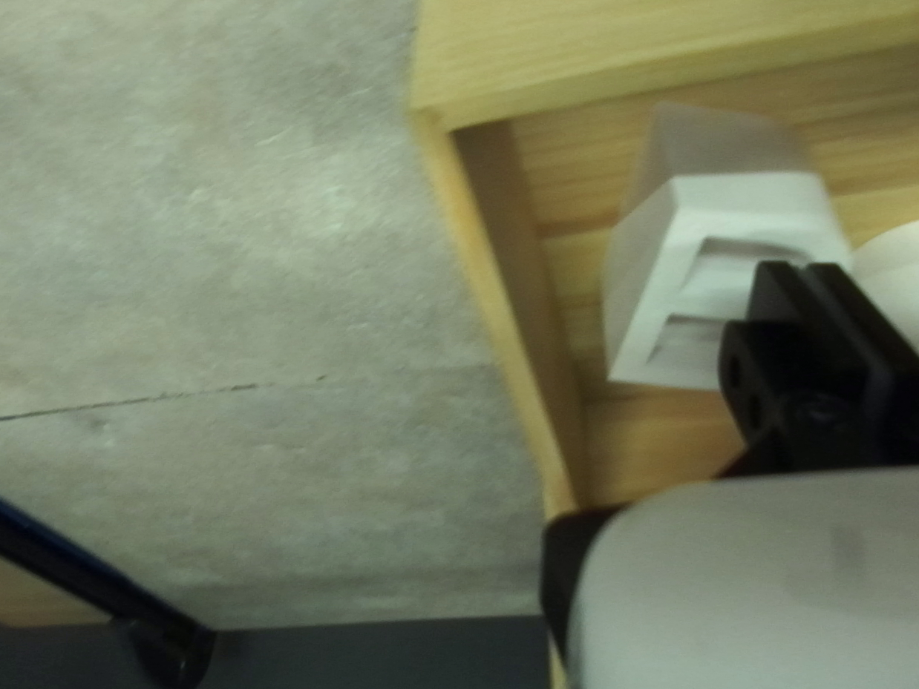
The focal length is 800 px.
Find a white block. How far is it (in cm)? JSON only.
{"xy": [715, 230], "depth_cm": 17.5}
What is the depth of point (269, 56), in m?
0.200
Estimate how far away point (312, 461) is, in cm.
37.3
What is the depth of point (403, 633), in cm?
57.0
